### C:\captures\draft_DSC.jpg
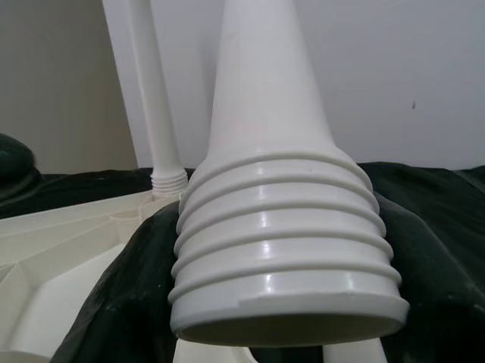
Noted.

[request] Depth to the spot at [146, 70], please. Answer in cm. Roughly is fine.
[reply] 34 cm
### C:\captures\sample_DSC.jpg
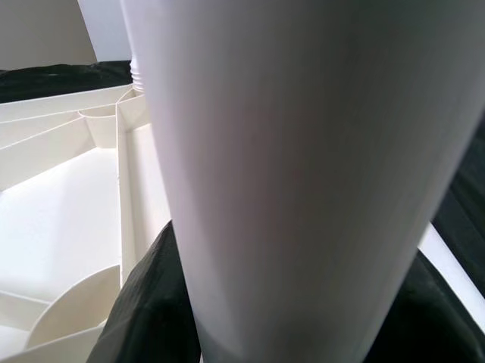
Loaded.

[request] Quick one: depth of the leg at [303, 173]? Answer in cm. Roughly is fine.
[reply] 5 cm
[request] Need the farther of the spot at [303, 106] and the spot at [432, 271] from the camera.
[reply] the spot at [432, 271]
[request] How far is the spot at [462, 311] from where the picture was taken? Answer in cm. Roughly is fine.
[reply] 6 cm
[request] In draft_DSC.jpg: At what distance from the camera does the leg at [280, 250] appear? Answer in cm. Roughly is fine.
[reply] 5 cm
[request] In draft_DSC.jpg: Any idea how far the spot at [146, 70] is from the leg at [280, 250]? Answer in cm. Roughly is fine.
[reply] 34 cm
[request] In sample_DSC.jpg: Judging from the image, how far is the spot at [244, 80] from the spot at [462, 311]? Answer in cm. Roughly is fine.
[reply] 6 cm
